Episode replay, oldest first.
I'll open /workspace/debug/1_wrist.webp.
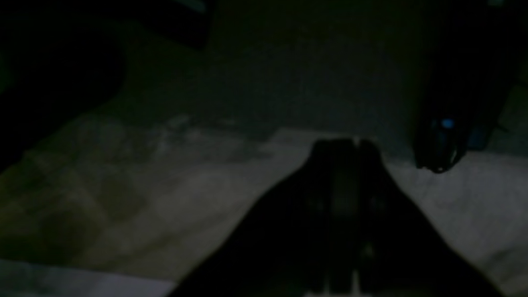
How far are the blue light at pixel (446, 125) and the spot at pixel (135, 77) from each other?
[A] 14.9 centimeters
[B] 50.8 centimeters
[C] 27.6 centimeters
B
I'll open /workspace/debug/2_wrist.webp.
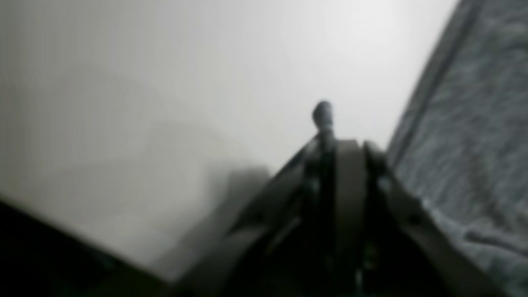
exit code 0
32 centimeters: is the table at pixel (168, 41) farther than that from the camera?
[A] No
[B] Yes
A
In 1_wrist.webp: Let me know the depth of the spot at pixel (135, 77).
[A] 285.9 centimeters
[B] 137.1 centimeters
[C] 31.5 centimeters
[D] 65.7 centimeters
D
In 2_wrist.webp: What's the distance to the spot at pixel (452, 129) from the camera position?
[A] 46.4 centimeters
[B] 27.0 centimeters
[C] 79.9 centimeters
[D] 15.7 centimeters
D
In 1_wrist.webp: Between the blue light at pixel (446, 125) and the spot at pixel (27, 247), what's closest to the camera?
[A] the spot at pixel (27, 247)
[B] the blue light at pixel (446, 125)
B
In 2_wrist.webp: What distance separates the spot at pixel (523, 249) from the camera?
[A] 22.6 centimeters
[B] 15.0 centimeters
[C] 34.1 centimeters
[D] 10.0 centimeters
B
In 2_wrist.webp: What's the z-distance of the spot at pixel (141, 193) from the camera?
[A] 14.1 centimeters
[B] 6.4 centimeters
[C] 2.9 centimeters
A
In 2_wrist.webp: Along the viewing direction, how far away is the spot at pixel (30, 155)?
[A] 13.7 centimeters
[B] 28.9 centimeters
A
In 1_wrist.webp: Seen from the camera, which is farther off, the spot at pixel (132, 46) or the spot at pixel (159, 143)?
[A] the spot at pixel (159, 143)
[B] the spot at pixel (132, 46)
A
